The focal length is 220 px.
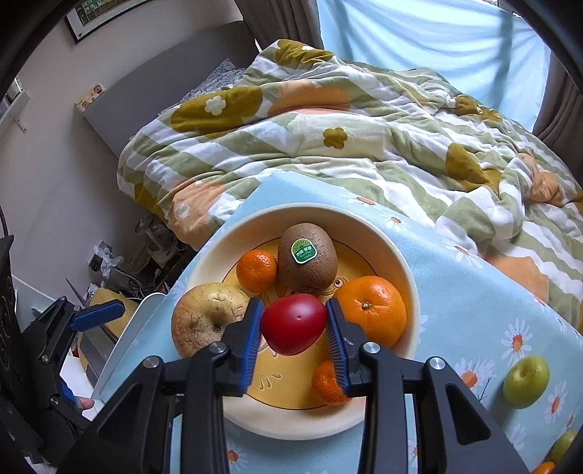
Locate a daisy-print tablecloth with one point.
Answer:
(474, 309)

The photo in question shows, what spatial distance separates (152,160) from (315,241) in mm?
761

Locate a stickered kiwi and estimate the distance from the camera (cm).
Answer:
[307,257], 17.1 cm

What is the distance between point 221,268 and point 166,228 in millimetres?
1042

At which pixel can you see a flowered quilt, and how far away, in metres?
(328, 135), 0.530 metres

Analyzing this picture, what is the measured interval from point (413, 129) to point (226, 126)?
23.13 inches

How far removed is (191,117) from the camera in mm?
626

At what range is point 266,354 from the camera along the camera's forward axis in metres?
0.178

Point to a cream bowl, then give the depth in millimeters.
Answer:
(405, 269), 156 millimeters

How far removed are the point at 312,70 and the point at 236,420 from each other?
89.7 cm

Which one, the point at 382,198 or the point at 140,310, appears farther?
the point at 382,198

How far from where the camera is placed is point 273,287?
0.205 metres

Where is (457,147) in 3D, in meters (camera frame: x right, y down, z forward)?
(0.416, -0.254, 0.404)

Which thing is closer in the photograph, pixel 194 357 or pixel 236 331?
pixel 194 357

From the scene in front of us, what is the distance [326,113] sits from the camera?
1.826ft

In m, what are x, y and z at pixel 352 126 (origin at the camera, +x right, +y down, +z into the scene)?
(0.160, -0.325, 0.513)

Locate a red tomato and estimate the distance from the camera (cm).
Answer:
(294, 323), 10.4 cm

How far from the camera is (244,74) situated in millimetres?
704

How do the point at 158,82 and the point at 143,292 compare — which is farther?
the point at 143,292

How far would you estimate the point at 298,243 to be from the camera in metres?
0.179

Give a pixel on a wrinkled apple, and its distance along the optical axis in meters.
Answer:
(208, 317), 0.142 meters

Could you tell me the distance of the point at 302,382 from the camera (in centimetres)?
16.0

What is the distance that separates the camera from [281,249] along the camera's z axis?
0.615 feet
